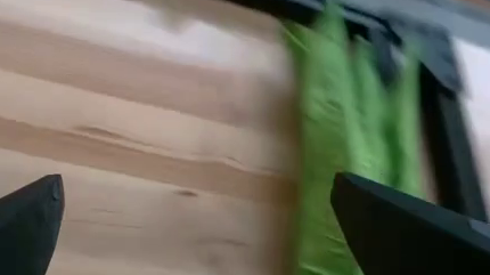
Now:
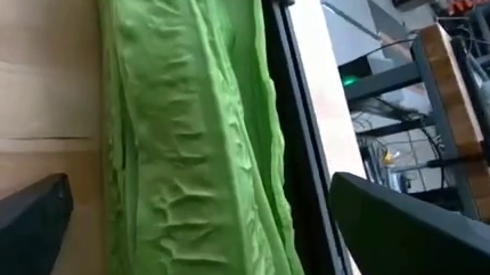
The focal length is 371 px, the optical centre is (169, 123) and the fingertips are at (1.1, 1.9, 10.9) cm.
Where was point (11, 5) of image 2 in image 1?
[254, 102]
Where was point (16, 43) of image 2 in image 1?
[255, 121]
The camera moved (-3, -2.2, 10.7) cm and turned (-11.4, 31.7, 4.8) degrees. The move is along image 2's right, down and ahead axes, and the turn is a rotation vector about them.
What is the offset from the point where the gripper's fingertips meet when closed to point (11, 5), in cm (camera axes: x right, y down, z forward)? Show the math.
Match in image 1: (254, 102)
Lens distortion: small, but the point shifts too little to triangulate reliably
Depth ≈ 10.5 cm
Right of the camera = (x − centre x) × depth / focal length = (11 − 169) × 10.5 / 371 = -4.5 cm
Down from the camera = (y − centre y) × depth / focal length = (5 − 123) × 10.5 / 371 = -3.3 cm
Offset = (right, down, depth) − fingertips = (-4.5, -3.3, 10.5) − (1.1, 1.9, 10.9) = (-5.6, -5.2, -0.4) cm
Would closing now pinch that exact spot? no
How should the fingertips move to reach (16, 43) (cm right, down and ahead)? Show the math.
Match in image 1: (255, 121)
Lens distortion: small, but the point shifts too little to triangulate reliably
Depth ≈ 10.3 cm
Right of the camera = (x − centre x) × depth / focal length = (16 − 169) × 10.3 / 371 = -4.2 cm
Down from the camera = (y − centre y) × depth / focal length = (43 − 123) × 10.3 / 371 = -2.2 cm
Offset = (right, down, depth) − fingertips = (-4.2, -2.2, 10.3) − (1.1, 1.9, 10.9) = (-5.3, -4.1, -0.6) cm
Would closing now pinch that exact spot? no
